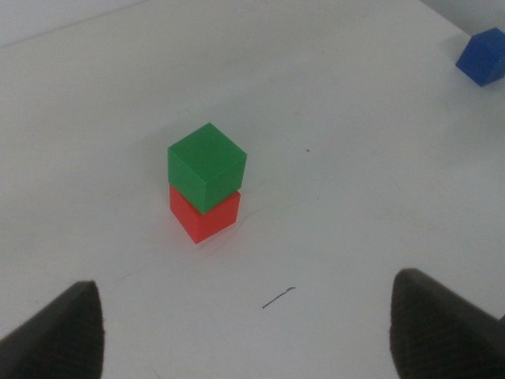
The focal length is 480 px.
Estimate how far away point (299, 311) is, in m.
0.45
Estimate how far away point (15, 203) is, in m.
0.50
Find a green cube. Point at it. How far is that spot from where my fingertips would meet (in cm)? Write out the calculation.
Where the fingertips would meet: pixel (255, 306), depth ≈ 11.9 cm
Green cube: pixel (206, 158), depth ≈ 41.4 cm
Forward = object depth − fingertip depth = 41.4 − 11.9 = 29.5 cm
Right of the fingertips ≈ -3.3 cm
Down from the fingertips ≈ -5.8 cm
Total distance = √(forward² + right² + down²) = √(29.5² + (-3.3)² + (-5.8)²) = 30.2 cm
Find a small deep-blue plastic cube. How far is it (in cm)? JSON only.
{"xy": [491, 53], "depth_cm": 62.3}
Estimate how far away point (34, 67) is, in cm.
62.5
